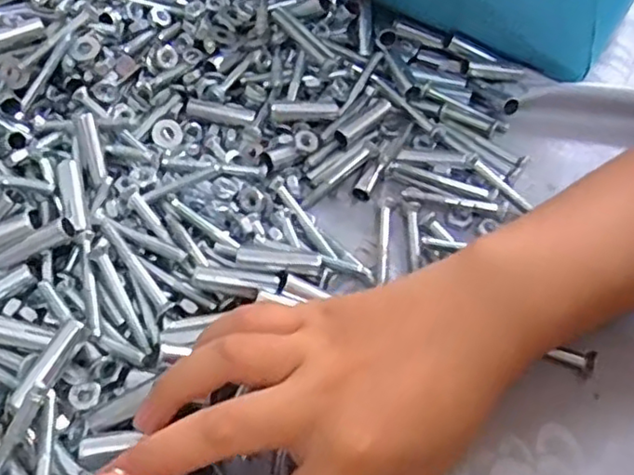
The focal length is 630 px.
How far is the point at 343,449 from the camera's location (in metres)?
0.227

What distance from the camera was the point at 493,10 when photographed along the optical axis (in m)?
0.357

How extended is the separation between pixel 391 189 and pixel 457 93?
0.080 metres

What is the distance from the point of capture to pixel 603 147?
1.226 ft

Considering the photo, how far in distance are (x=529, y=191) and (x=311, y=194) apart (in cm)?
12.0

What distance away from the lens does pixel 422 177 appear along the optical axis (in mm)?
347

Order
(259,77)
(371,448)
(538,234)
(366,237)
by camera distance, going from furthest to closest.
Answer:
(259,77)
(366,237)
(538,234)
(371,448)

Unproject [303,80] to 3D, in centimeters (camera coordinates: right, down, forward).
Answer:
(-0.8, -9.5, 36.9)

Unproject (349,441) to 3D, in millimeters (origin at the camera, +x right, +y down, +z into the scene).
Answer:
(11, 68, 227)

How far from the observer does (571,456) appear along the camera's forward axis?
0.283 metres

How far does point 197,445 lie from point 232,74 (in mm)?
224

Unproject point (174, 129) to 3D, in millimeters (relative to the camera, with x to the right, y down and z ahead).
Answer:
(-81, -62, 354)

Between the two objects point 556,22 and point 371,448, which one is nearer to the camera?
point 371,448

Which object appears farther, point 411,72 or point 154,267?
point 411,72

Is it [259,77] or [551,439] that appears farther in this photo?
[259,77]

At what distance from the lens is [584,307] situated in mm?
270

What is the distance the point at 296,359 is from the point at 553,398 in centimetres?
12.6

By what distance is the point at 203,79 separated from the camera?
1.178ft

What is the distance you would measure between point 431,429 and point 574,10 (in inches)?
10.25

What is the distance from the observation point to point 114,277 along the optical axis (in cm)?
29.8

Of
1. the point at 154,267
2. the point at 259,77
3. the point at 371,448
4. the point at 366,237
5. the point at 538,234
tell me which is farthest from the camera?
the point at 259,77

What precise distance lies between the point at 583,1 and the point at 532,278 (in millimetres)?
191

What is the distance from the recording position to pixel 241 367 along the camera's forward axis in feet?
0.770
